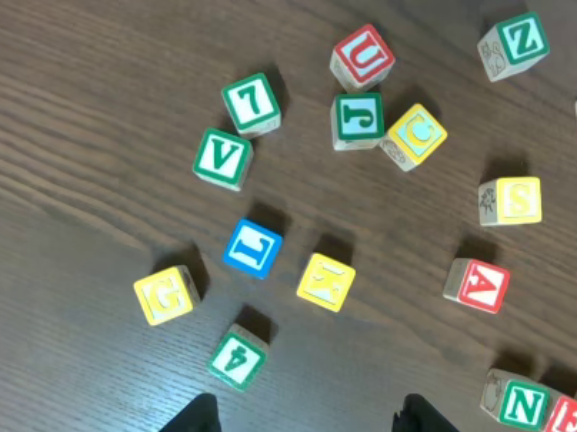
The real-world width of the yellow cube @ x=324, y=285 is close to 3 cm.
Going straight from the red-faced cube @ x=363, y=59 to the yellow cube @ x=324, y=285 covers 15 cm.
